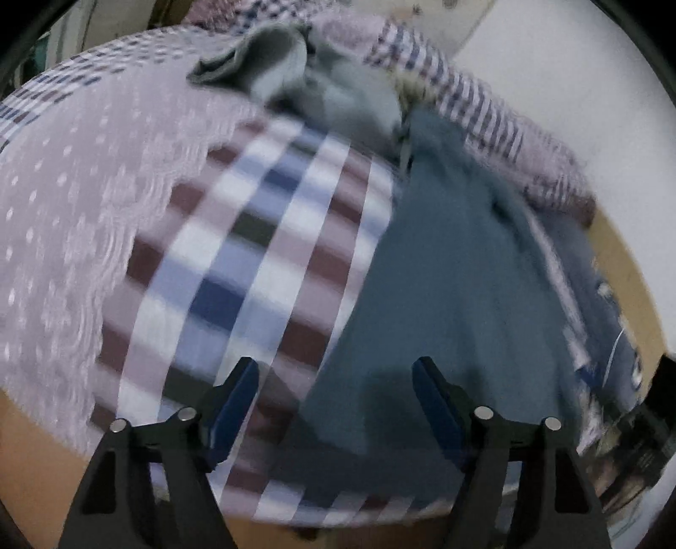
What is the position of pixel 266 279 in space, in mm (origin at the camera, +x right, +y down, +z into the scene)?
(-35, -7, 136)

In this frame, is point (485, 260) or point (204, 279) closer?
point (204, 279)

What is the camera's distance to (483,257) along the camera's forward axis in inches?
9.31

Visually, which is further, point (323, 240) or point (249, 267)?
point (323, 240)

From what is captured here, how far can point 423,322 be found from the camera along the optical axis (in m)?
0.169

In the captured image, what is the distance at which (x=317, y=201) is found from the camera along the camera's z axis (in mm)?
173

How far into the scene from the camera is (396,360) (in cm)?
15.0

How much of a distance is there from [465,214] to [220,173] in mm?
239

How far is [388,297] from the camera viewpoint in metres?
0.164

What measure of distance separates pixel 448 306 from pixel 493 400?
0.311ft

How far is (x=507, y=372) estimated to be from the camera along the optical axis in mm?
196

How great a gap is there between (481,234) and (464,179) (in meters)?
0.079

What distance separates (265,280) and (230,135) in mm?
127

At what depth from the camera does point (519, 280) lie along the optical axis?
11.05 inches

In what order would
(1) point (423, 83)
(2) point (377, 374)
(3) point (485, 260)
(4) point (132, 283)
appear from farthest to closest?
(1) point (423, 83) → (3) point (485, 260) → (2) point (377, 374) → (4) point (132, 283)

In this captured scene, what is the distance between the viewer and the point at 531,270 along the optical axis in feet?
1.134

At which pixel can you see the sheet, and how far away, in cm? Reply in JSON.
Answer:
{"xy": [253, 253], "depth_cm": 13.7}

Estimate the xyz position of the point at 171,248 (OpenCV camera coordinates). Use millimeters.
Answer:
(-85, -24, 117)
